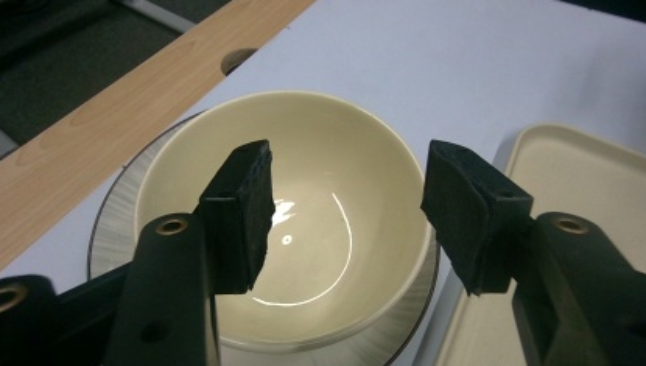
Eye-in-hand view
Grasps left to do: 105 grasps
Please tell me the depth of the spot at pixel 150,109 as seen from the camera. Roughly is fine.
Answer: Approx. 289mm
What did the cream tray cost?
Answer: Can't tell from the photo.
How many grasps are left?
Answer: There are 105 grasps left to do.
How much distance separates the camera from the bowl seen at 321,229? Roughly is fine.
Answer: Approx. 208mm
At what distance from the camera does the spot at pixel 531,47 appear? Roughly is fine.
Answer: Approx. 322mm
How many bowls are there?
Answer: There is one bowl.
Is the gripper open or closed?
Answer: The gripper is open.
